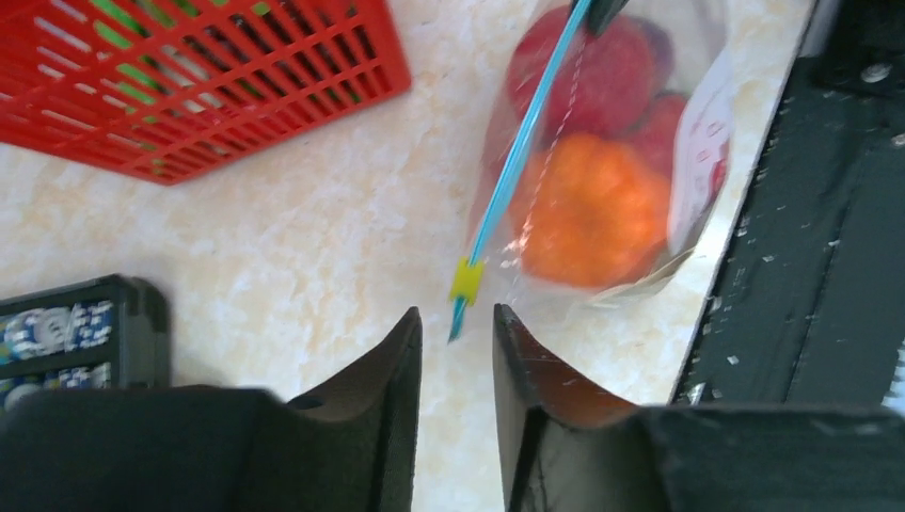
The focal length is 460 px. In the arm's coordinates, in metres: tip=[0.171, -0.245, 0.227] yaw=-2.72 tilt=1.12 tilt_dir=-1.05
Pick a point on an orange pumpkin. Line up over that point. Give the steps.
Orange pumpkin: pixel (589, 208)
Going straight down, the gripper lands at: (519, 347)
Offset right in the image ≈ 0.046 m
Offset up in the image ≈ 0.055 m
Image right, in the arm's axes = (cos(yaw), sin(yaw)) = (cos(-2.72), sin(-2.72)) = (-0.912, -0.409)
Image up, in the arm's axes = (-sin(yaw), cos(yaw)) = (0.409, -0.912)
Move = offset right × image right + offset up × image up = 0.046 × (-0.912, -0.409) + 0.055 × (0.409, -0.912) = (-0.019, -0.069) m
Target = tip + move = (0.171, -0.245) + (-0.019, -0.069) = (0.152, -0.314) m
Length of the move = √((-0.019)² + (-0.069)²) = 0.072 m
Lined up to begin with (within 0.02 m)? 0.072 ≥ 0.02, so no
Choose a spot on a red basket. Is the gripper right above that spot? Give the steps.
Red basket: pixel (174, 68)
Going straight down, the gripper lands at: (519, 347)
Offset right in the image ≈ -0.194 m
Offset up in the image ≈ 0.165 m
Image right, in the arm's axes = (cos(yaw), sin(yaw)) = (cos(-2.72), sin(-2.72)) = (-0.912, -0.409)
Image up, in the arm's axes = (-sin(yaw), cos(yaw)) = (0.409, -0.912)
Move = offset right × image right + offset up × image up = -0.194 × (-0.912, -0.409) + 0.165 × (0.409, -0.912) = (0.244, -0.071) m
Target = tip + move = (0.171, -0.245) + (0.244, -0.071) = (0.415, -0.316) m
Length of the move = √(0.244² + (-0.071)²) = 0.254 m
Lined up (within 0.02 m)? 0.254 ≥ 0.02, so no
